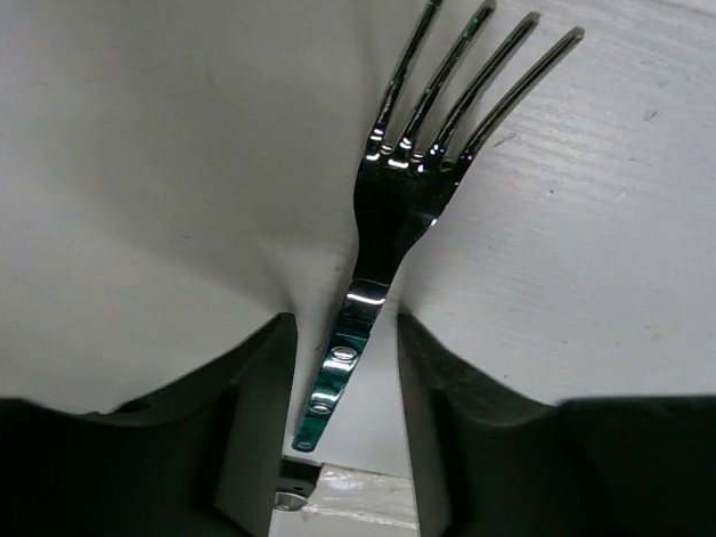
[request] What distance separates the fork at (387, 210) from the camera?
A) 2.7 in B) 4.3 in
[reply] B) 4.3 in
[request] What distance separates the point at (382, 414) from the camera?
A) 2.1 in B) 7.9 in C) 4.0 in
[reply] B) 7.9 in
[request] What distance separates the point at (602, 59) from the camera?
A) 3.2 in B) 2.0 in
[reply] A) 3.2 in
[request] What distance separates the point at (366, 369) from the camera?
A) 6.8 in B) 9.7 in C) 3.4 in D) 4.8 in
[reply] A) 6.8 in
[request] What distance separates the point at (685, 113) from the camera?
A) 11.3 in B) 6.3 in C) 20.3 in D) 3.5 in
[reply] D) 3.5 in
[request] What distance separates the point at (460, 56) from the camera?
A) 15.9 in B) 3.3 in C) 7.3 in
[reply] B) 3.3 in
